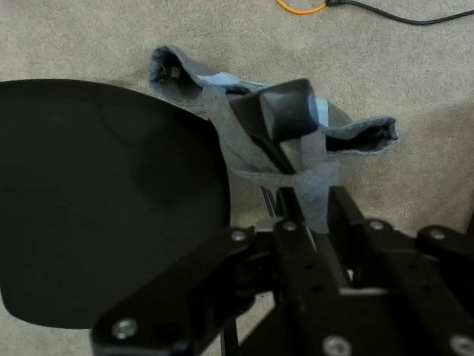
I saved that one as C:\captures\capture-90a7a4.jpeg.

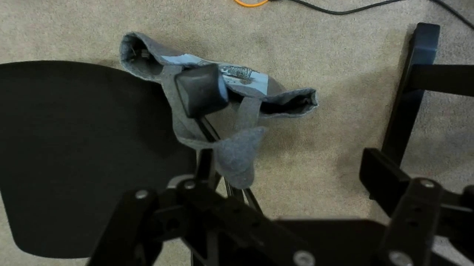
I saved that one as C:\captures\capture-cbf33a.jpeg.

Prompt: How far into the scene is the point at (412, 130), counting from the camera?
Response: 106.9 cm

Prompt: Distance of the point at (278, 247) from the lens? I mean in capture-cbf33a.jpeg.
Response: 7.3 cm

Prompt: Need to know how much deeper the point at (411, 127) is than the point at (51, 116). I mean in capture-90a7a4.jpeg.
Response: 39.9 cm

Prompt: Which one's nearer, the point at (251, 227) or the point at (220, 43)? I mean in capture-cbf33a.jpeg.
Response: the point at (251, 227)

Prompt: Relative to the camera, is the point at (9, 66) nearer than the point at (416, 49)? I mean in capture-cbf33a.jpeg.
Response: yes

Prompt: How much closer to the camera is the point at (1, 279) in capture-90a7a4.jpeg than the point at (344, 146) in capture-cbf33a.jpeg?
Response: 40.8 cm

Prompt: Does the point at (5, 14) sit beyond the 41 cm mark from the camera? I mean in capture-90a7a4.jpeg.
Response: yes

